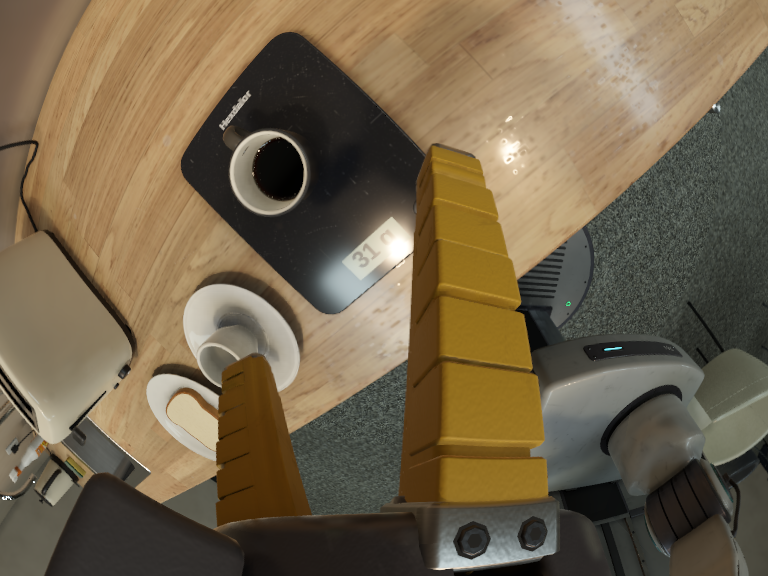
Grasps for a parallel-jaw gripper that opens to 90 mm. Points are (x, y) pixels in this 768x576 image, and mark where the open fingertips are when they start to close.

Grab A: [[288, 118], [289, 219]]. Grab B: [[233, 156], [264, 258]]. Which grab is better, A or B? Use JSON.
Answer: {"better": "A", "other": "slips"}

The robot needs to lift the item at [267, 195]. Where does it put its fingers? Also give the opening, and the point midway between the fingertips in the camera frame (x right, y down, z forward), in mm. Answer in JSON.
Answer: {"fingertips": [[274, 117], [296, 220]], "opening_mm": 83, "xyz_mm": [-75, -90, 230]}

